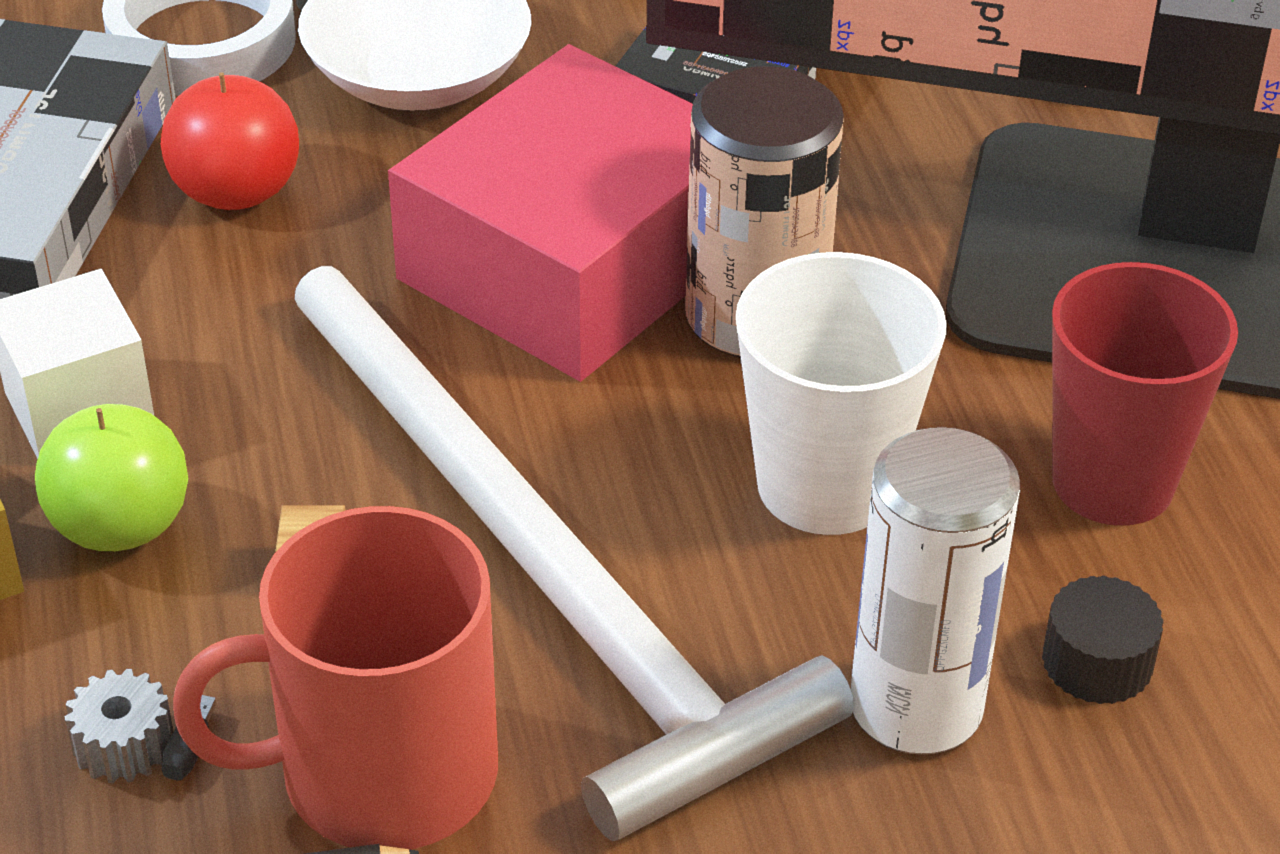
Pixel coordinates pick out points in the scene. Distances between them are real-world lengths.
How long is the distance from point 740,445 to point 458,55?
0.318m

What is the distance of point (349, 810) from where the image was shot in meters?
0.935

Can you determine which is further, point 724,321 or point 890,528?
point 724,321

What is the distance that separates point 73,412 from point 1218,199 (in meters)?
0.533

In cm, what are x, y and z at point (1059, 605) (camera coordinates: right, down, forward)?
(16.8, 7.1, 100.7)

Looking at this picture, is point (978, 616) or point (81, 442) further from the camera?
point (81, 442)

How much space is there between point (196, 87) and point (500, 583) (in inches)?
12.34

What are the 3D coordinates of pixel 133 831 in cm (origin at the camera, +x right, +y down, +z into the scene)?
(-19.3, 15.4, 95.6)

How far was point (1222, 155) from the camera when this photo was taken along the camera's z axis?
45.66 inches

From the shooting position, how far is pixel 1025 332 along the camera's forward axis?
115.1cm

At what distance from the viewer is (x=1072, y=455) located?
105.9cm

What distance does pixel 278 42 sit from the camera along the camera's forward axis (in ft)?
4.269

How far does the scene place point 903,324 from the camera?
1059 millimetres

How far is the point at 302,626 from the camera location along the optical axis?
37.62 inches

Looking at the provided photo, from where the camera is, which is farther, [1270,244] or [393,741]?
[1270,244]

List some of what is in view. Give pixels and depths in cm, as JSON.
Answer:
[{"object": "mug", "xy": [369, 725], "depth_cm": 89.8}]

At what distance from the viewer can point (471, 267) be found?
1.144 meters

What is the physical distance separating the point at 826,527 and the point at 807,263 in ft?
0.368
